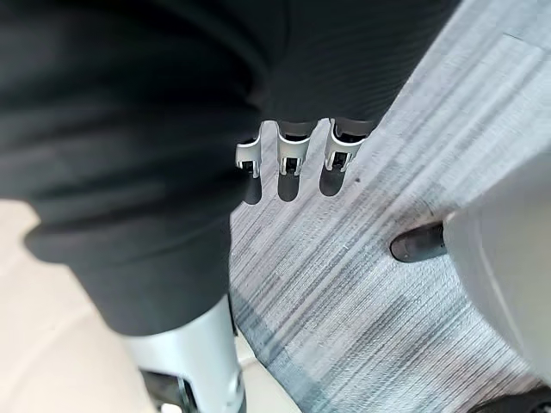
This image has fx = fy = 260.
If you stretched a string from the spot at 428,374 straight to the spot at 271,366, how long would it be in centimetres?
Answer: around 32.3 cm
Estimate the camera's range to the spot at 428,374. Report lengths in centimetres.
Answer: around 49.7 cm
How much more depth does the spot at 453,82 have than the spot at 264,38 in centimetres?
Answer: around 48.2 cm
does the spot at 271,366 exceed 30 cm in distance from the camera
Answer yes or no.
Answer: yes
Estimate how far the spot at 457,384 lies from the spot at 264,38 in the physical scene. Report lengths in centimetres.
Answer: around 64.6 cm
99 cm — is the spot at 365,170 closer than that to the camera? Answer yes or no.
Answer: yes
